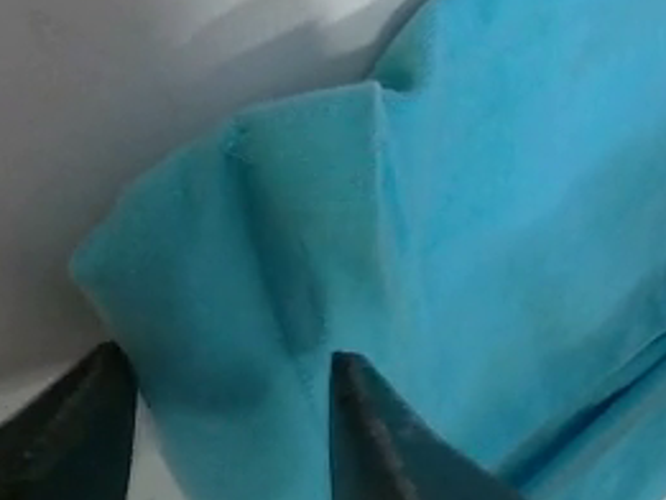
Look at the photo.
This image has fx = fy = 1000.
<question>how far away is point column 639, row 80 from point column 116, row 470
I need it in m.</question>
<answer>0.13m</answer>
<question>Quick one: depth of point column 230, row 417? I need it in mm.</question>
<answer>Close to 163mm.</answer>
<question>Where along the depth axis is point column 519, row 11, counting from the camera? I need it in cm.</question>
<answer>Its depth is about 17cm.</answer>
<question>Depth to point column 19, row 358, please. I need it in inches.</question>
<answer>Its depth is about 6in.</answer>
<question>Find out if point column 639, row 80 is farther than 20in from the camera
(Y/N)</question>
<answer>N</answer>
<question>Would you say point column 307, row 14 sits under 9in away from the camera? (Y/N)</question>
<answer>Y</answer>
